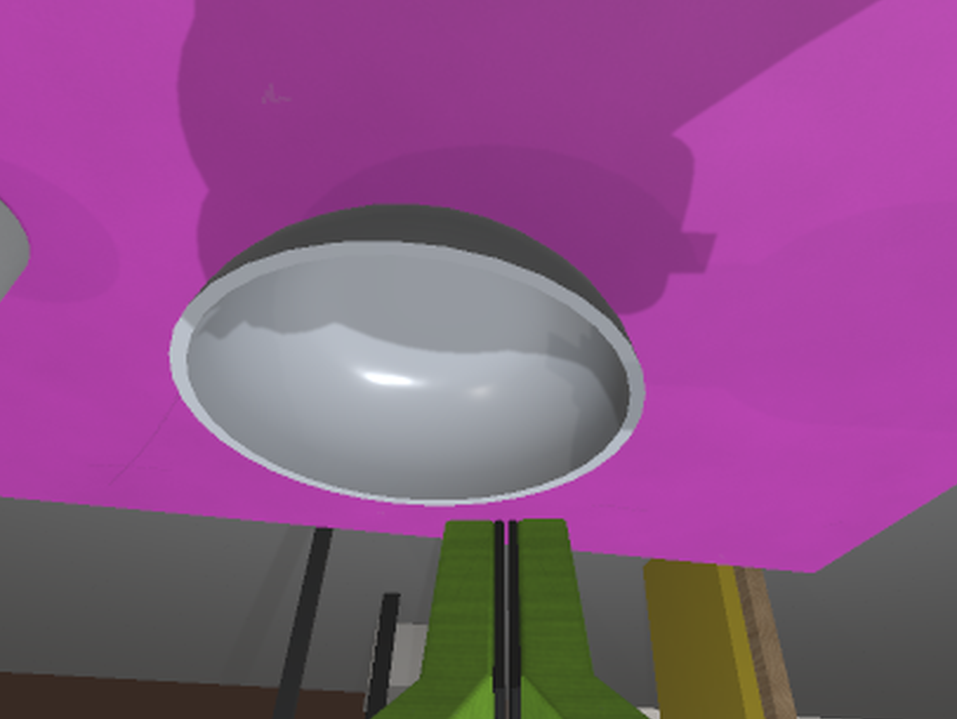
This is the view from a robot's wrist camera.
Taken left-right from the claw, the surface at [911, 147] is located 8 cm right.
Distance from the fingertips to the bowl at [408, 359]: 7 cm.
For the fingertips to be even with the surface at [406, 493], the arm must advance 4 cm.
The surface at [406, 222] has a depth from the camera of 10 cm.
